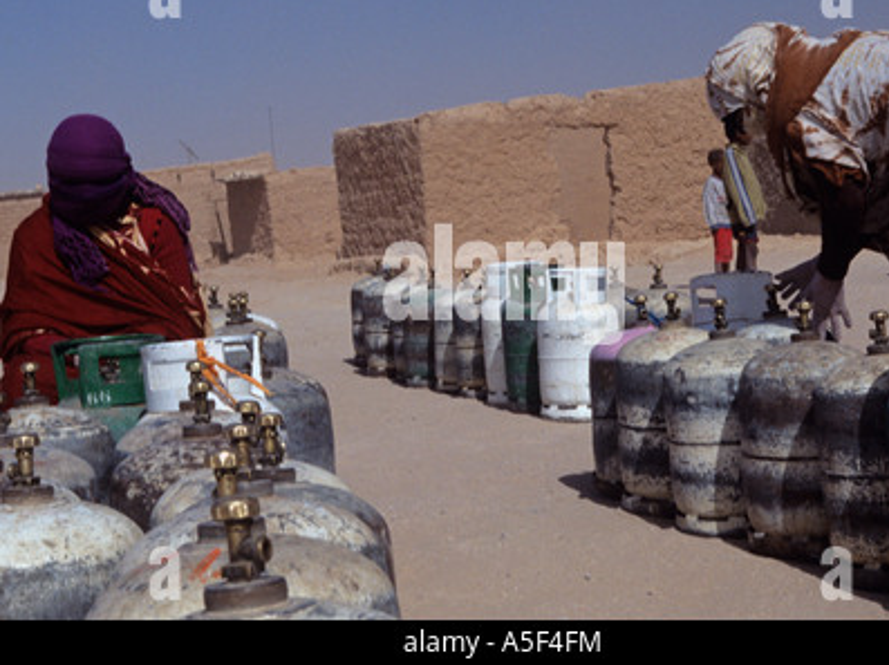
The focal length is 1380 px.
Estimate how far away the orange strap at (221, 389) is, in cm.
436.9
